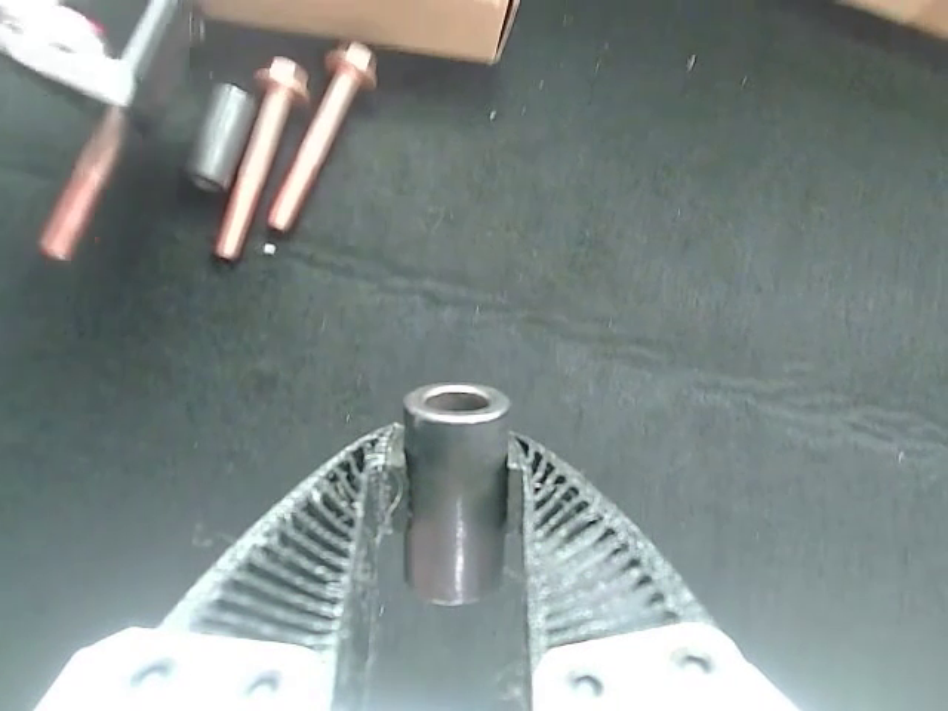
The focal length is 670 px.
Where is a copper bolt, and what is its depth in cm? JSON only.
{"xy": [350, 62], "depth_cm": 26.2}
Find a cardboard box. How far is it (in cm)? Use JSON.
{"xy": [468, 30], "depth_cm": 26.1}
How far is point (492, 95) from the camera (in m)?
0.284
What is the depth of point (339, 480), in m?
0.114
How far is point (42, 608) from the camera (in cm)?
22.3
